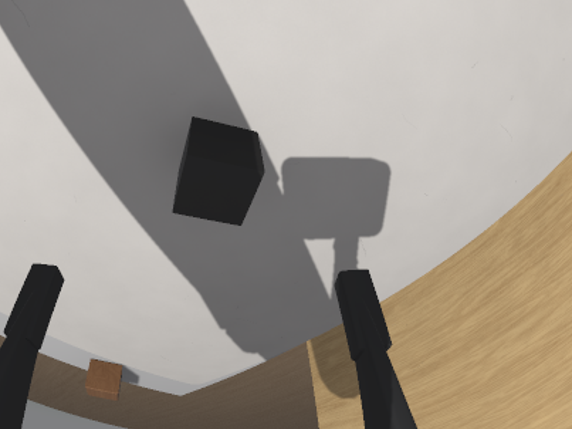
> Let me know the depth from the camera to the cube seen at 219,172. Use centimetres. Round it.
13cm
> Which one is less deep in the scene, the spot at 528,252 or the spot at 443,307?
the spot at 528,252
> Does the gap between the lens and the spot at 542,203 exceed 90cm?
no
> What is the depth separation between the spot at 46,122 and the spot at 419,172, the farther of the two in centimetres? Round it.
6cm
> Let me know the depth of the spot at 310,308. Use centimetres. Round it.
27cm
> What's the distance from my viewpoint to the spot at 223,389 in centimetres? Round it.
225cm
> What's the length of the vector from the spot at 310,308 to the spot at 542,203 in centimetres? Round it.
45cm
